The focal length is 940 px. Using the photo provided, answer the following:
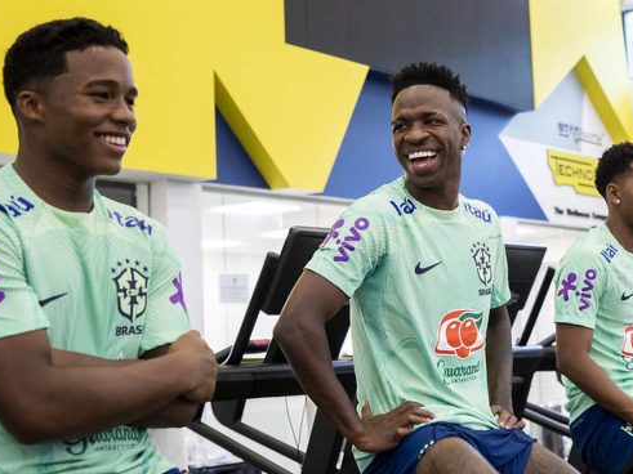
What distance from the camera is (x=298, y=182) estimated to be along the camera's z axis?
267 inches

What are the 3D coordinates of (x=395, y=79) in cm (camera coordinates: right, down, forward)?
(21, -43, 254)

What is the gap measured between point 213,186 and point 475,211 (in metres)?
4.17

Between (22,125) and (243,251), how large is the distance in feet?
17.1

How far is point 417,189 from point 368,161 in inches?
205

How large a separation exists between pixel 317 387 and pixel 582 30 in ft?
29.3

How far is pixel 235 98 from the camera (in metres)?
6.39

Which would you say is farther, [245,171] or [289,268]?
[245,171]

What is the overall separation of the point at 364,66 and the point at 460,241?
5273mm

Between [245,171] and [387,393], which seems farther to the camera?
[245,171]

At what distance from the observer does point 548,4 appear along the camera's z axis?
32.0ft

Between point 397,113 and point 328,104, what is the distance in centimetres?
476

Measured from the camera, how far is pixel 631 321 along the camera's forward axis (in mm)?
3326

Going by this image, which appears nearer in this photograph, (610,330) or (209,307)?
(610,330)

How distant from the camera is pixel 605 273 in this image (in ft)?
10.8

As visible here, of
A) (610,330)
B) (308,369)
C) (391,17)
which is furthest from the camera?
(391,17)

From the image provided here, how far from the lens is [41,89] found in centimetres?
175

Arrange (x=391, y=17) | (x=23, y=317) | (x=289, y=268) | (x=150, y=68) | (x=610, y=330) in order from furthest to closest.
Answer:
(x=391, y=17), (x=150, y=68), (x=610, y=330), (x=289, y=268), (x=23, y=317)

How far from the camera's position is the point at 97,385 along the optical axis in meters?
1.55

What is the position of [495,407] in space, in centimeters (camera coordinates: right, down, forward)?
(47, 45, 246)

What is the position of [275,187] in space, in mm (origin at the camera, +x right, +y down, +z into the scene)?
(-298, -358, 6783)

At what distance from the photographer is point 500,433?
89.0 inches

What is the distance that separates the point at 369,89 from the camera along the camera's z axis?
25.4ft
